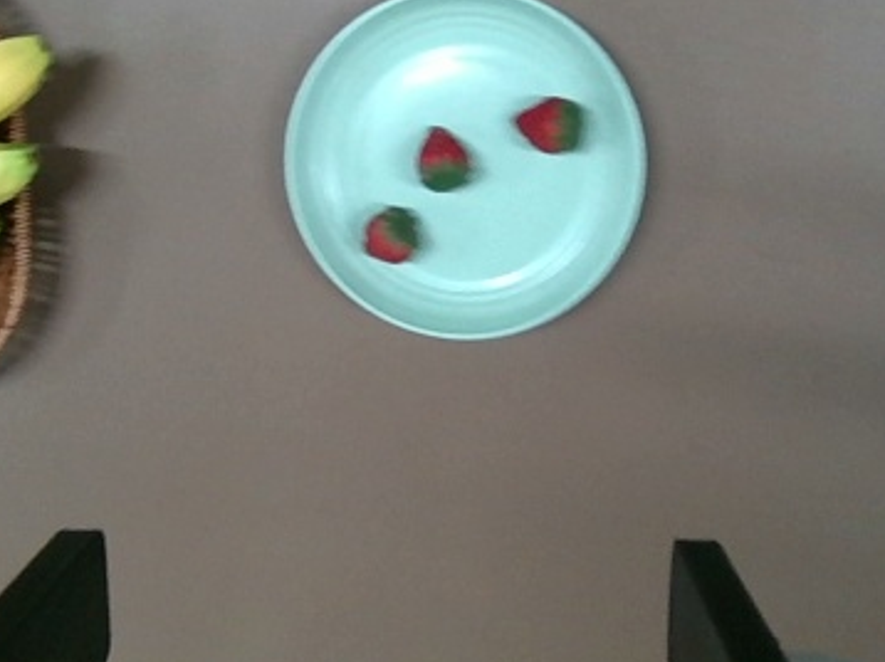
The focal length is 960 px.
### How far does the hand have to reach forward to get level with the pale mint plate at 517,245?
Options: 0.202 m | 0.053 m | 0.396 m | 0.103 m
0.396 m

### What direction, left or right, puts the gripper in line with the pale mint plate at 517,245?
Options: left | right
right

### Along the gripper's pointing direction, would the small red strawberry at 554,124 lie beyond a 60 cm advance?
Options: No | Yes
No

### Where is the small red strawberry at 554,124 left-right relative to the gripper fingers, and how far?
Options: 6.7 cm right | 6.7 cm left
6.7 cm right

